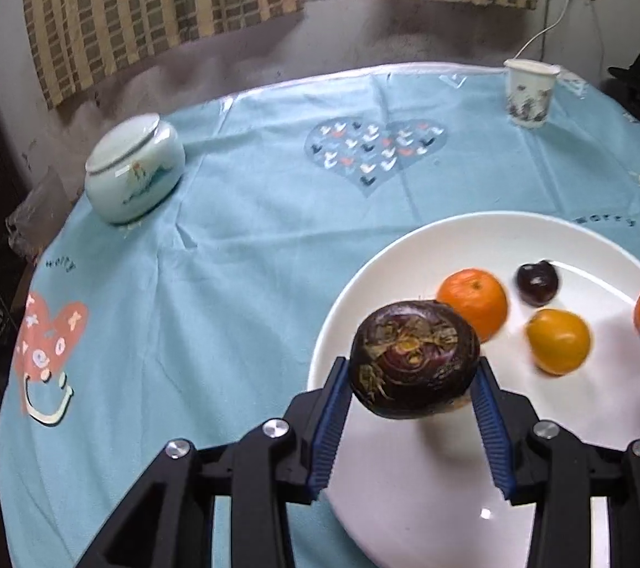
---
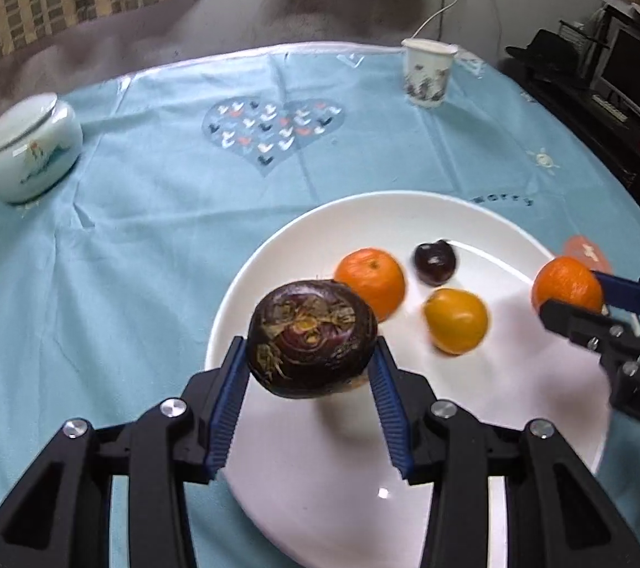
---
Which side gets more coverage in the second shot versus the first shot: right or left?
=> right
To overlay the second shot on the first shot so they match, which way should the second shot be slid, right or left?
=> right
